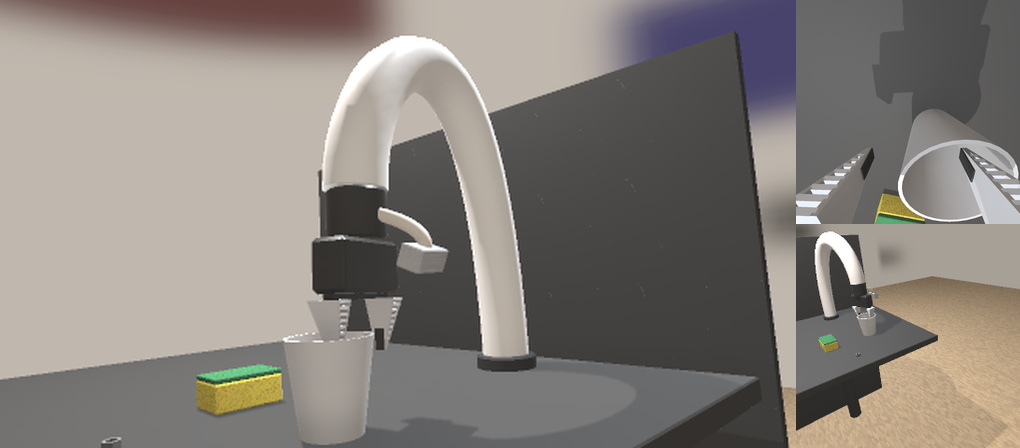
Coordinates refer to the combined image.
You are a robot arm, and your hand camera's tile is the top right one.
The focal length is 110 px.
[request] Straight-line distance, gripper fingertips to the sponge at x=895, y=212? I need it in mm.
[reply] About 182 millimeters.
